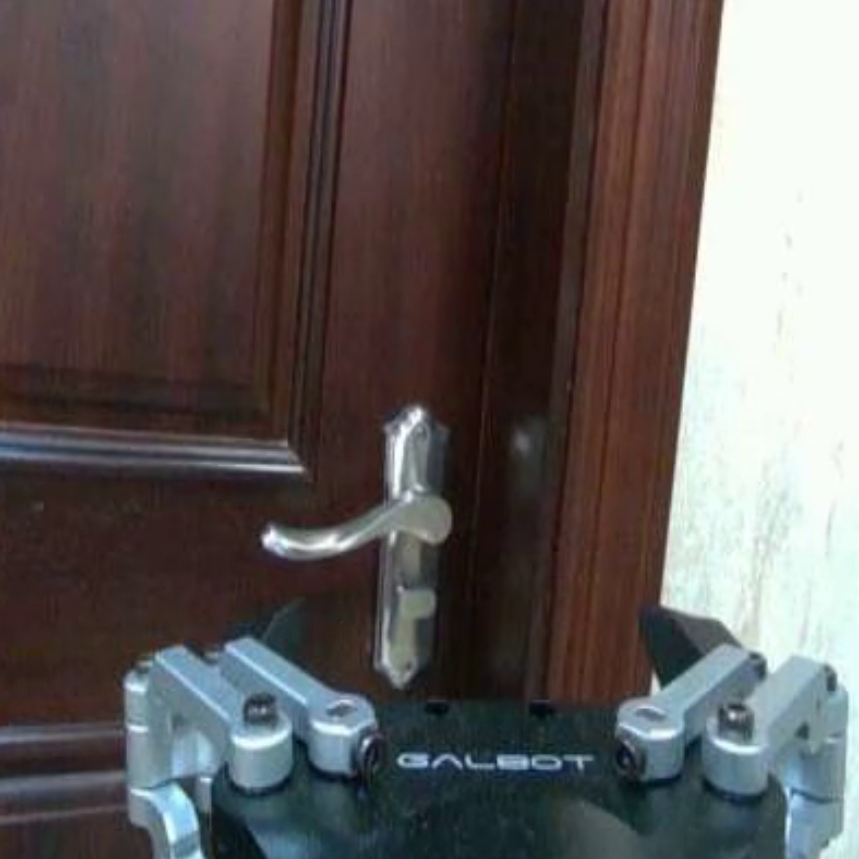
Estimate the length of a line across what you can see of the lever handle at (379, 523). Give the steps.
True size ≈ 11.9 cm
Endpoints: (261, 539), (449, 514)
Apparent size = √((449 - 261)² + (539 - 514)²) = 190 px
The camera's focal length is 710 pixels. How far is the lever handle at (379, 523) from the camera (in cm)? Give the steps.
Distance from the camera = focal length · true size / apparent size = 710 · 11.9 / 190 = 44.5 cm
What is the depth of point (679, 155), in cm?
40.0
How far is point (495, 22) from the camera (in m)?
0.479
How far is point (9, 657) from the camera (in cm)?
41.5
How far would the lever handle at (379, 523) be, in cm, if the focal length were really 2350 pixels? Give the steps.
Distance from the camera = focal length · true size / apparent size = 2350 · 11.9 / 190 = 147.2 cm
